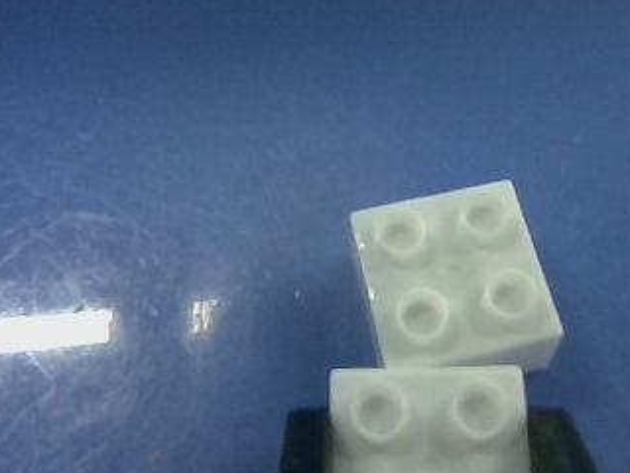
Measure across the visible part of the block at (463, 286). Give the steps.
Actual size ≈ 3.2 cm
Endpoints: (370, 306), (542, 270)
Size in pixels = √((542 - 370)² + (306 - 270)²) = 176 px
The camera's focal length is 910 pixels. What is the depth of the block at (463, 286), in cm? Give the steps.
Depth = focal length · actual size / size in pixels = 910 · 3.2 / 176 = 16.5 cm
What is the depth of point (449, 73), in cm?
21.3
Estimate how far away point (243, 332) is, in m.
0.181
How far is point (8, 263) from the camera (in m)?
0.190
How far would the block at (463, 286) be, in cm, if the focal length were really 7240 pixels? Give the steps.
Depth = focal length · actual size / size in pixels = 7240 · 3.2 / 176 = 131.6 cm
